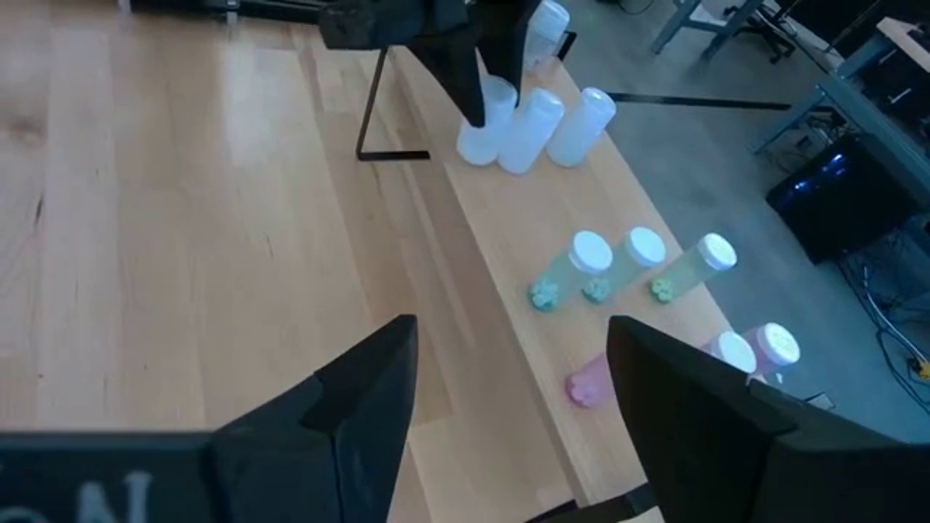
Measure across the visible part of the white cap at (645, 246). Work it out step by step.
Real size ≈ 2.7 cm
Endpoints: (630, 231), (661, 262)
Apparent size = √((661 - 630)² + (262 - 231)²) = 44 px
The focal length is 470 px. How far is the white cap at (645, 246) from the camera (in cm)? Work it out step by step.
Distance = focal length · real size / apparent size = 470 · 2.7 / 44 = 28.8 cm
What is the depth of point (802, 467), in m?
0.052
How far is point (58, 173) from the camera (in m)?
0.397
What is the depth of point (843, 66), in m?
2.445
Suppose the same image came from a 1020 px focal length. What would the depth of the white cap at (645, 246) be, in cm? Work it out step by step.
Distance = focal length · real size / apparent size = 1020 · 2.7 / 44 = 62.6 cm
